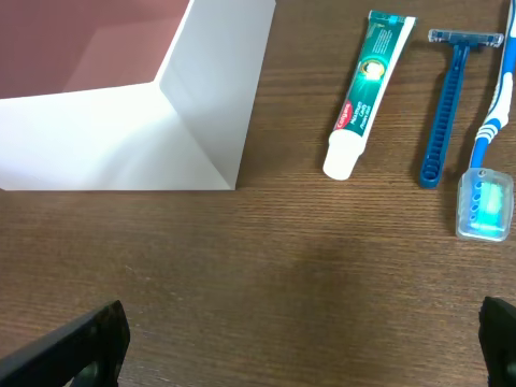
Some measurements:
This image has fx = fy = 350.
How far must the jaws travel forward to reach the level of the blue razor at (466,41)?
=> About 17.3cm
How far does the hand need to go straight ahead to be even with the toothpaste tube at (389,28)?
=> About 20.3cm
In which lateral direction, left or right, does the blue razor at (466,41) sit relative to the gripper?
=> Right
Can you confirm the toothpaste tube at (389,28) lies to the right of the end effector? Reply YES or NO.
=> YES
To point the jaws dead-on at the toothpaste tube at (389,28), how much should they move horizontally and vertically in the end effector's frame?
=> Right 6.7cm, up 7.5cm
